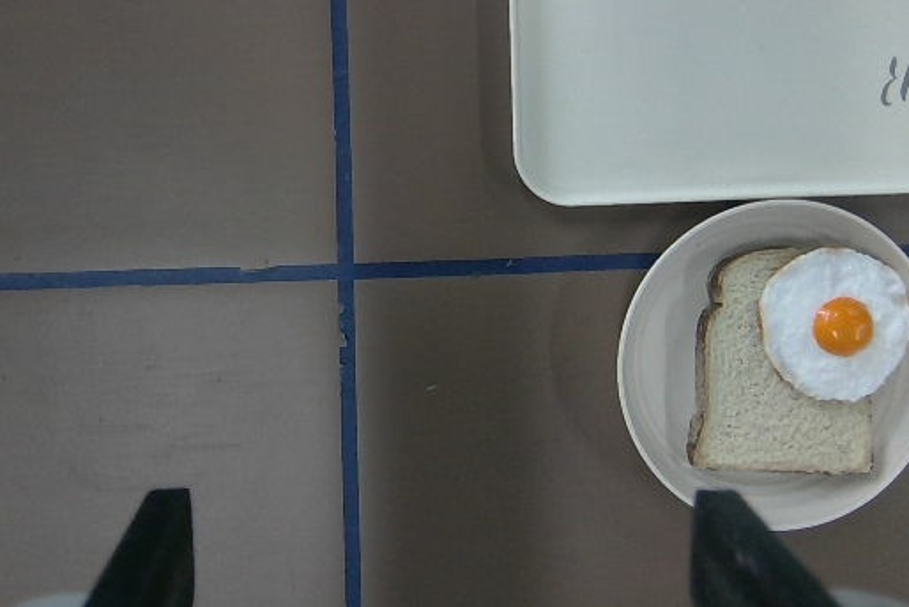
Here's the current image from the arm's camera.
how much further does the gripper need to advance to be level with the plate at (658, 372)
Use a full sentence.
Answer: The forward offset of the plate at (658, 372) from the gripper's fingertips along the gripper's axis is 34.1 cm.
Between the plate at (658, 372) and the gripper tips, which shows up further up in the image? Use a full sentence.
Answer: In the image, the plate at (658, 372) appears further up.
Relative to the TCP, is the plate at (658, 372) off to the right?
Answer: Yes
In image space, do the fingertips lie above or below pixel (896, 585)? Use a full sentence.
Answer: The fingertips appear above pixel (896, 585) in the shot.
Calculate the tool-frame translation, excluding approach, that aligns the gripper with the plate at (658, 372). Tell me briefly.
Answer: Go 16.2 cm right and 7.8 cm down.
